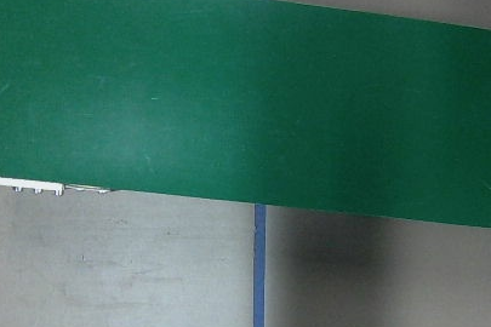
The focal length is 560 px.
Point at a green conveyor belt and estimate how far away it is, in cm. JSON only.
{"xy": [108, 82], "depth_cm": 40.5}
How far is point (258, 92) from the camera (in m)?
0.416
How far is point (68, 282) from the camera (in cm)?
48.7
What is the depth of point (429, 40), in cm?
42.3
